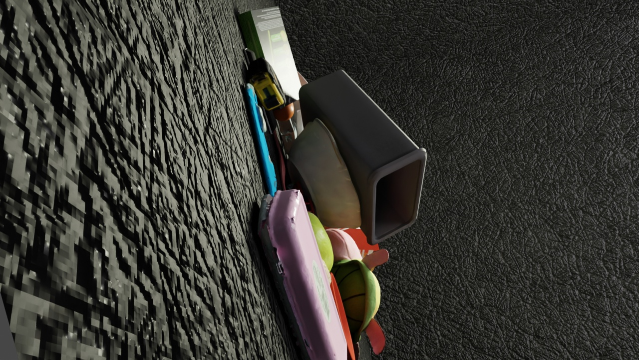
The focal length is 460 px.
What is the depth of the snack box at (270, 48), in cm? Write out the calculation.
Endpoints: (259, 9), (286, 103)
True span ~ 15.4 cm
Apparent span = sqrt((286 - 259)**2 + (103 - 9)**2) = 98 px
Distance = focal length * true span / apparent span = 460 * 15.4 / 98 = 72.3 cm
